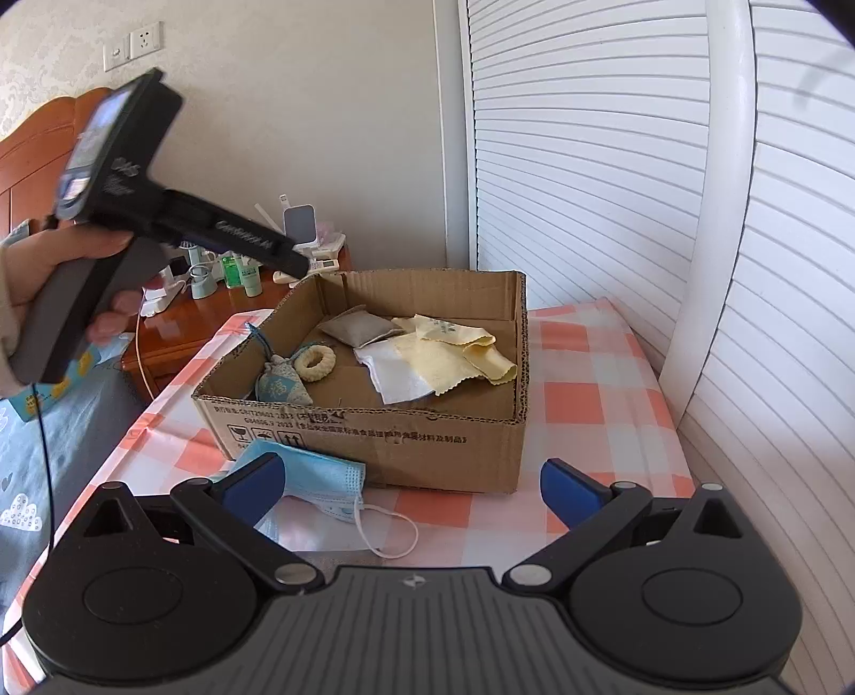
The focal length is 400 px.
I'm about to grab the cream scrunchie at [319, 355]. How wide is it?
4.3cm
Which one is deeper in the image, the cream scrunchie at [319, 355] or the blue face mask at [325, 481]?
The cream scrunchie
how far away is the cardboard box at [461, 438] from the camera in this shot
24.6cm
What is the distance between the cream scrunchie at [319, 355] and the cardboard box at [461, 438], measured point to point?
20.8cm
